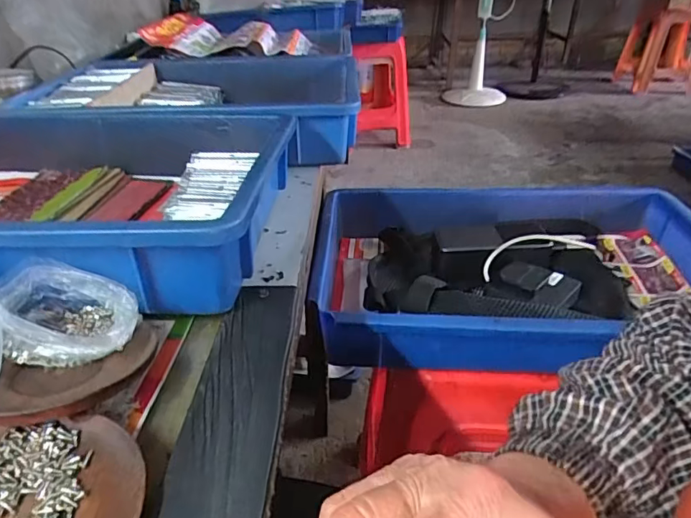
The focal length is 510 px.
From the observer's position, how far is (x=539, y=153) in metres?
2.454

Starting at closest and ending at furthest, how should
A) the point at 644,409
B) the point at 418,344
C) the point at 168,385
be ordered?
the point at 644,409 → the point at 168,385 → the point at 418,344

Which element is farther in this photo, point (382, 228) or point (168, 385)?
point (382, 228)

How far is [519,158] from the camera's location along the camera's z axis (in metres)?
2.419

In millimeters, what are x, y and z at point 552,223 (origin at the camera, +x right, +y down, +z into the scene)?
(272, -47, 701)

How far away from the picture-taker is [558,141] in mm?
2516

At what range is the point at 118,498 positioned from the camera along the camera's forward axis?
0.737 feet

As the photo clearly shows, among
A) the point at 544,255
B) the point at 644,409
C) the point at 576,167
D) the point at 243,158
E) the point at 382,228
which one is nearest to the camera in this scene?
the point at 644,409

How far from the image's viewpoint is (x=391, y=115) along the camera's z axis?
260.0 centimetres

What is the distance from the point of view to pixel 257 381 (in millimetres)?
300

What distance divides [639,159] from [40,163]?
242.6 centimetres

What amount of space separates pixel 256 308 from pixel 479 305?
0.251m

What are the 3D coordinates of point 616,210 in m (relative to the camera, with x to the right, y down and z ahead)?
(0.351, -0.063, 0.695)

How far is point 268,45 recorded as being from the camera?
3.019 ft

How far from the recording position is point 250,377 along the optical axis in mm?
302

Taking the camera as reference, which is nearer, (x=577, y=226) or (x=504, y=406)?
(x=504, y=406)

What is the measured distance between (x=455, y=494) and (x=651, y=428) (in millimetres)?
139

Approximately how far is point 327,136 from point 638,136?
7.910ft

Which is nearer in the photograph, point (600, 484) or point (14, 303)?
point (600, 484)

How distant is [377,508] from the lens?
164 mm

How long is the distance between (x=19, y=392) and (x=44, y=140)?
1.270 ft

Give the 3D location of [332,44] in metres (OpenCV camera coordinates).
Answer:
(-0.026, -0.408, 0.970)

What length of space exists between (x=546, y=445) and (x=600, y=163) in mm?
2376
